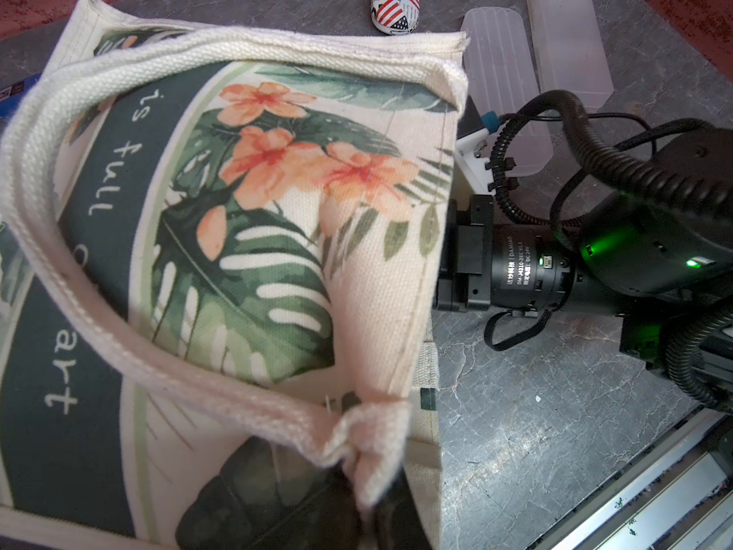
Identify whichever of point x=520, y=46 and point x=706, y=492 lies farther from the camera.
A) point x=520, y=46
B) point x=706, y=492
A) point x=520, y=46
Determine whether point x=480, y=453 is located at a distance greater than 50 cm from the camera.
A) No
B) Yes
A) No
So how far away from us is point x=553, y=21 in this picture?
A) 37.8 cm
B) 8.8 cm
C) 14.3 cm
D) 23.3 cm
A) 37.8 cm
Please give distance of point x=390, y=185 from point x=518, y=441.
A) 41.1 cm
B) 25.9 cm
B) 25.9 cm
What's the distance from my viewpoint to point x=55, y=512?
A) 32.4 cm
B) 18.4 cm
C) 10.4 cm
C) 10.4 cm
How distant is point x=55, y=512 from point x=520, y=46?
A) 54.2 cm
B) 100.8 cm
A) 54.2 cm
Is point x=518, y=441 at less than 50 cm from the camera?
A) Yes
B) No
A) Yes
